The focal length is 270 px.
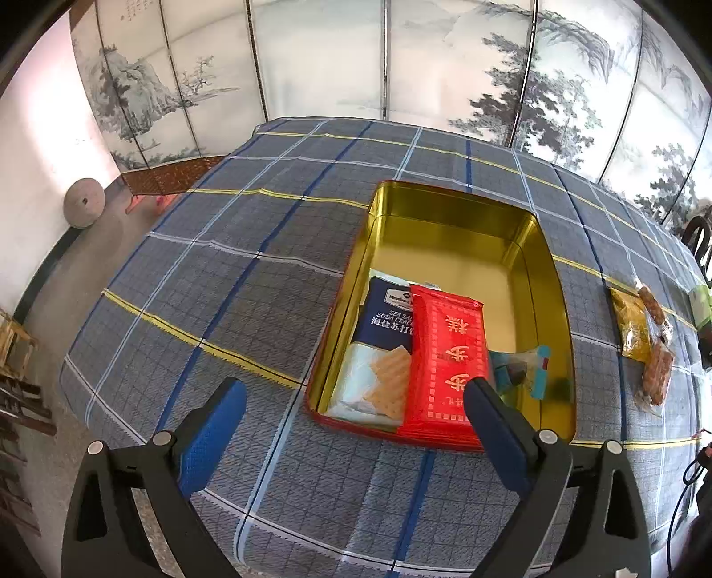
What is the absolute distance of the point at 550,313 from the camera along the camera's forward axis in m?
0.19

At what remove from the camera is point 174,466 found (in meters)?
0.05

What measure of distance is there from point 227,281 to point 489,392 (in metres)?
0.25

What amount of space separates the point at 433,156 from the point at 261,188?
284 mm

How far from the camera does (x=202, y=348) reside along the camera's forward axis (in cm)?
21.5

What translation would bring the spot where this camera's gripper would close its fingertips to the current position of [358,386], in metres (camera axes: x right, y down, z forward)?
(0.002, 0.015, 0.028)

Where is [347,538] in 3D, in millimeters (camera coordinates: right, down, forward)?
(-5, 156, 131)

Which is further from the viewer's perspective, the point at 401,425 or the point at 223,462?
the point at 223,462

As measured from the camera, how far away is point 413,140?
44.5 cm

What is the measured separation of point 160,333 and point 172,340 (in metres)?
0.02

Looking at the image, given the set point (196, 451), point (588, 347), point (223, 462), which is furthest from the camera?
point (588, 347)

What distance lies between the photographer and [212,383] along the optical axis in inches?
7.69

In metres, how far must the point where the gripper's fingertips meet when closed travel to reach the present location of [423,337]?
0.06

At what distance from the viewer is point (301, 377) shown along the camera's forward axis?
201 millimetres

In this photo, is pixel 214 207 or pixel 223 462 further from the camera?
pixel 214 207

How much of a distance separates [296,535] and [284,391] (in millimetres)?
110

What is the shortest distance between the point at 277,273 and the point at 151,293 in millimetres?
159

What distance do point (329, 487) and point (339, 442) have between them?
0.111ft

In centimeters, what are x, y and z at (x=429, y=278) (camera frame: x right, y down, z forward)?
(7.1, -2.2, 25.3)

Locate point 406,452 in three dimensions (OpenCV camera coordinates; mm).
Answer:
(36, 104, 168)

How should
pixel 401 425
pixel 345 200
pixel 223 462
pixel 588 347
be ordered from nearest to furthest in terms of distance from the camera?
pixel 401 425 < pixel 223 462 < pixel 588 347 < pixel 345 200

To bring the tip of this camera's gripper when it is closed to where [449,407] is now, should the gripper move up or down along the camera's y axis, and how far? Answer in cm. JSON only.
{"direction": "down", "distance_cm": 2.6}

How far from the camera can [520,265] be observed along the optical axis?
262 mm

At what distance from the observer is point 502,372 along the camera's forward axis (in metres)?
0.17

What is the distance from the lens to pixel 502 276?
254 millimetres

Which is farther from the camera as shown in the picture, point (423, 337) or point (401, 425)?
point (423, 337)

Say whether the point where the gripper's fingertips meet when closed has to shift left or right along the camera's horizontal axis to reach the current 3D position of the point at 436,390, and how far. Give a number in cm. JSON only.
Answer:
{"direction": "right", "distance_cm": 4.7}
